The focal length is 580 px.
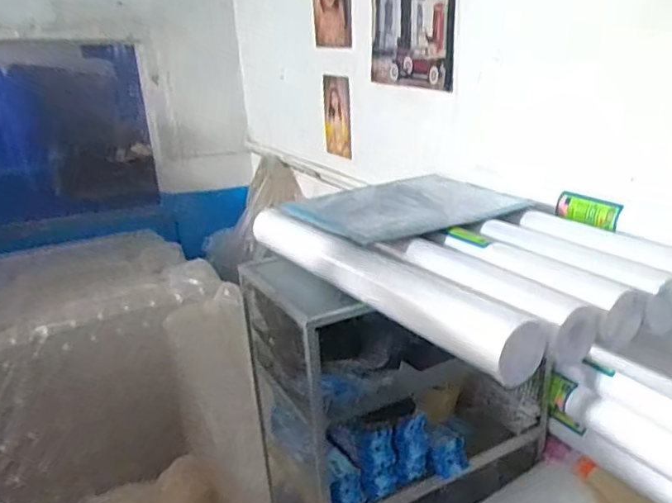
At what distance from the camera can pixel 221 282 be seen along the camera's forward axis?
1526 mm

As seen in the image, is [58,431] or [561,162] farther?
[58,431]

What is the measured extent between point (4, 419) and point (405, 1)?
1.254 m

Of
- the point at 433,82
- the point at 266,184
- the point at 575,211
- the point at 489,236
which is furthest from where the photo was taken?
the point at 266,184

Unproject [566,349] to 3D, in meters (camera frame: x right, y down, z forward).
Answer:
(0.213, 0.090, 0.510)

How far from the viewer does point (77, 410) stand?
1.465 m

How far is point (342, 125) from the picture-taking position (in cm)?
150.3

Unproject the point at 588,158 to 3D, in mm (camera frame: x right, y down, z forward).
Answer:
(368, -135, 819)

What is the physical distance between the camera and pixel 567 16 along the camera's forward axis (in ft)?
2.706

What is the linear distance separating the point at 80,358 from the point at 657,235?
1244mm

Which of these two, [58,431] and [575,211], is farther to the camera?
[58,431]

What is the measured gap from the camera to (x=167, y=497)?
125.9 cm

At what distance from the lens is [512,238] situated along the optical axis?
0.705m

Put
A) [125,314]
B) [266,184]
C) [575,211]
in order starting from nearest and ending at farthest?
[575,211], [125,314], [266,184]

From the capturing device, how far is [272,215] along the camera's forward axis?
0.832 meters

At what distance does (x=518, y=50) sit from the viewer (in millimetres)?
916

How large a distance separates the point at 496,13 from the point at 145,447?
4.509 ft

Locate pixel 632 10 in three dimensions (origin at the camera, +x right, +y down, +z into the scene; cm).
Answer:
(38.6, -31.3, 73.7)

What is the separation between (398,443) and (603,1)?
26.00 inches

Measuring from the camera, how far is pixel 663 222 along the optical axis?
73.0cm

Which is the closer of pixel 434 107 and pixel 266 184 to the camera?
pixel 434 107

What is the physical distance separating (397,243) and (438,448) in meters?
0.316

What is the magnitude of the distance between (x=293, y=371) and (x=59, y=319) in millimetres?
1017
